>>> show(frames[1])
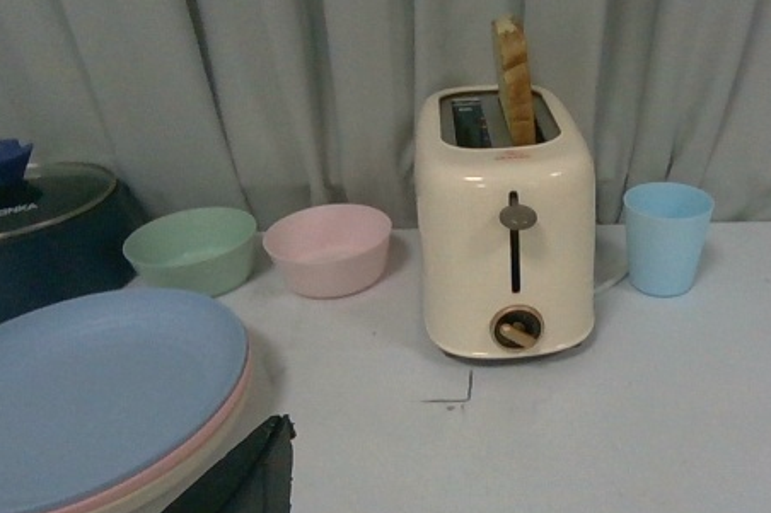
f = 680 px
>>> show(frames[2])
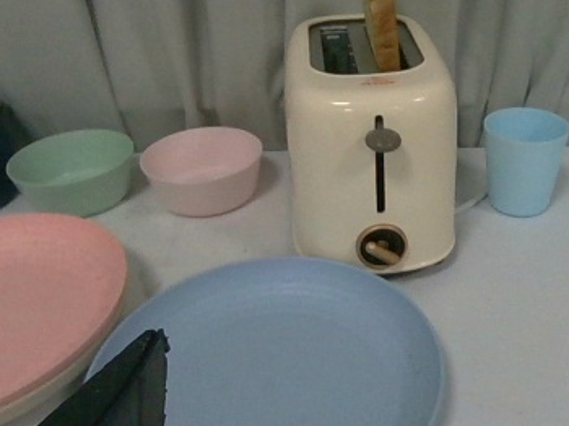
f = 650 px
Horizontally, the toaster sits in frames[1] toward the right.
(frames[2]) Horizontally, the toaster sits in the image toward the right.
